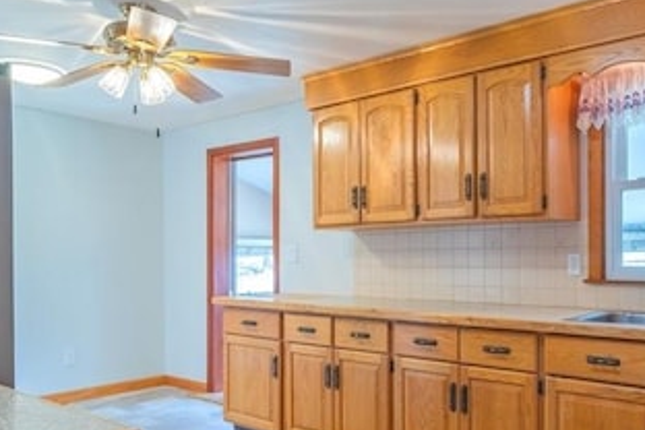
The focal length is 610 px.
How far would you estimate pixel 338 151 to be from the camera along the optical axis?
381 centimetres

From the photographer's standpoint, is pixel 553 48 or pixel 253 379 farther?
pixel 253 379

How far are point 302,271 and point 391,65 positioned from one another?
1708 millimetres

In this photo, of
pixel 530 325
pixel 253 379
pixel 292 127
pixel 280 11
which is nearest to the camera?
pixel 530 325

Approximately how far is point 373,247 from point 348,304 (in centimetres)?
70

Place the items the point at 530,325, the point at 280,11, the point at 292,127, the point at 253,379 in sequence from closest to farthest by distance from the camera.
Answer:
1. the point at 530,325
2. the point at 280,11
3. the point at 253,379
4. the point at 292,127

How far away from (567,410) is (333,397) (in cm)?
135

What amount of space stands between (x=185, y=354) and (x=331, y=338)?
2.46m

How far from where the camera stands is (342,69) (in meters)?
3.78

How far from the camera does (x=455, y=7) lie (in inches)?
111

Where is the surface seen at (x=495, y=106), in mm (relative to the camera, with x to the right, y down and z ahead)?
(871, -538, 2990)

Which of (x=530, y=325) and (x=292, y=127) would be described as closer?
(x=530, y=325)

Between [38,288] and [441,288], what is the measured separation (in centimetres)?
309

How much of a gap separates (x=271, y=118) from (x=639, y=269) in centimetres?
297

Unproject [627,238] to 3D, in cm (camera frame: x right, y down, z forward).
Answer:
(149, 11, 278)

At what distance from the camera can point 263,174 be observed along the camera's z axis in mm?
5933

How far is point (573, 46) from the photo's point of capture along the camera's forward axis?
8.81ft

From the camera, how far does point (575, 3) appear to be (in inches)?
105

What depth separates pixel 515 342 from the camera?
8.22 feet

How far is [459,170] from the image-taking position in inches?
123

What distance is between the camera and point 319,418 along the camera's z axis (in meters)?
3.33

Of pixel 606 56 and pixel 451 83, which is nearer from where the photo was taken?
pixel 606 56

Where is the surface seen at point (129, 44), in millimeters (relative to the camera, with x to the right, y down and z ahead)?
(-807, -727, 2896)
